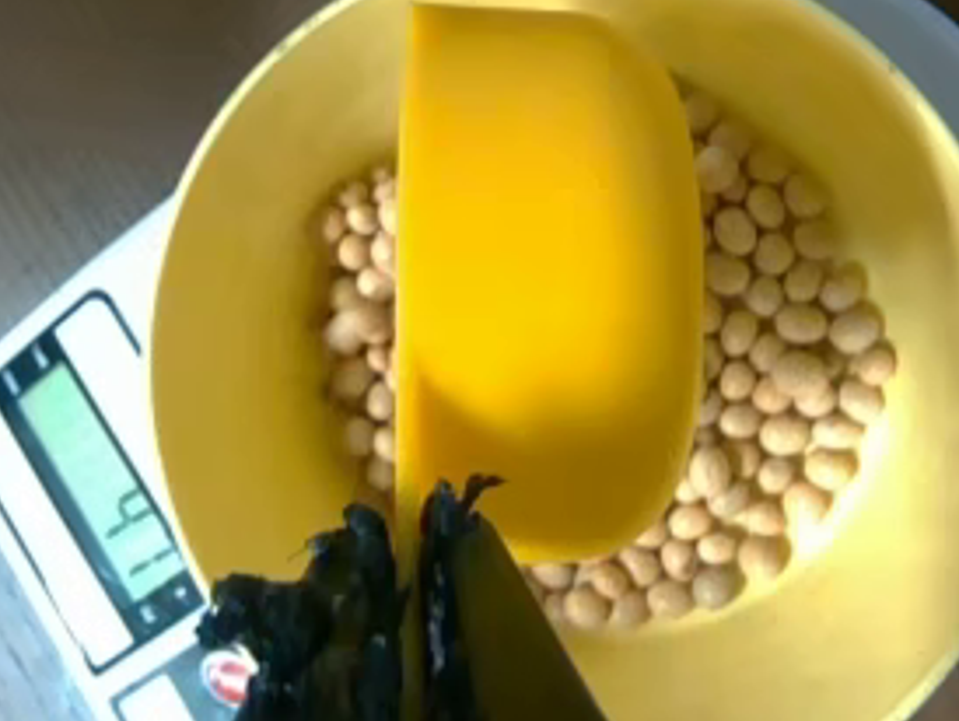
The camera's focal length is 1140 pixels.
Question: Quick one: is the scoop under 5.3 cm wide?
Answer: Yes

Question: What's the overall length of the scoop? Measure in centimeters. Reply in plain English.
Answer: Probably 6.1 cm.

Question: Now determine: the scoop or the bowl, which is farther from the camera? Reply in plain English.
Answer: The bowl is deeper.

